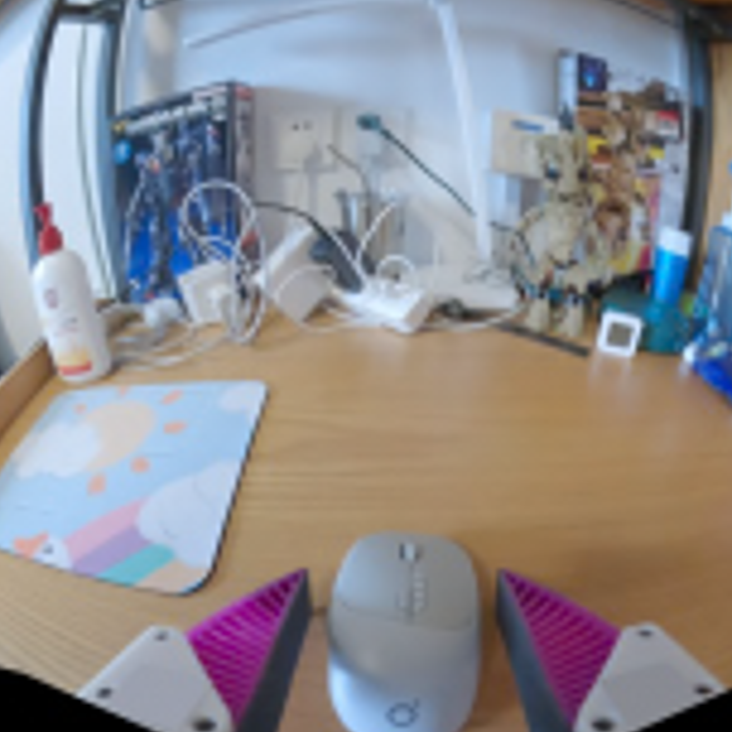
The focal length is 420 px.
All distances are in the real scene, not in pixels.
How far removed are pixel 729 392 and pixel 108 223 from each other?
81.1 cm

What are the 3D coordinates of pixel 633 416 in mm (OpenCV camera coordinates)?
(224, 37, 302)

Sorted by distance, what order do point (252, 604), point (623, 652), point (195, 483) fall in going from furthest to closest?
point (195, 483) > point (252, 604) > point (623, 652)

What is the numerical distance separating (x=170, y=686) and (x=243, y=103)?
1.873 ft

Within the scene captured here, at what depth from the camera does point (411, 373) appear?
373 mm

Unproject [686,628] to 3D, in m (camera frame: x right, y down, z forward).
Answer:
(0.168, 0.133, 0.138)

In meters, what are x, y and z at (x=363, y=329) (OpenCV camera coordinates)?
(-0.003, -0.039, 0.450)

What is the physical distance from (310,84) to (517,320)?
413mm

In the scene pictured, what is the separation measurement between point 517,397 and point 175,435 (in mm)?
278

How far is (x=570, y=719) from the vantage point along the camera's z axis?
0.176 ft

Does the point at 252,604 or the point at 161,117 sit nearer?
the point at 252,604

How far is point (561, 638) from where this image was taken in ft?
0.295

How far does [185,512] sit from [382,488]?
127 millimetres

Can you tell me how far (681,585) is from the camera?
16.2 centimetres

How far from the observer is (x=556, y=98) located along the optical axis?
0.449m

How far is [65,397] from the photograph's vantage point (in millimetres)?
370

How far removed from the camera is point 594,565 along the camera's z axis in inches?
7.36

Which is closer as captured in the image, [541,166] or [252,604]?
[252,604]

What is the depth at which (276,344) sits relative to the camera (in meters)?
0.432

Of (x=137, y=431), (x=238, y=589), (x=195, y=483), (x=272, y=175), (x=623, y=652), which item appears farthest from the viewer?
(x=272, y=175)

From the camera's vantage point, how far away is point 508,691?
0.134 m

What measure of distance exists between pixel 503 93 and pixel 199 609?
2.061 feet

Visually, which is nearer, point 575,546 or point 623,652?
point 623,652
